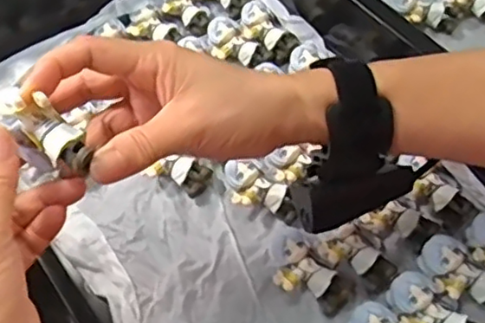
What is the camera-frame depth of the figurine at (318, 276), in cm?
41.0
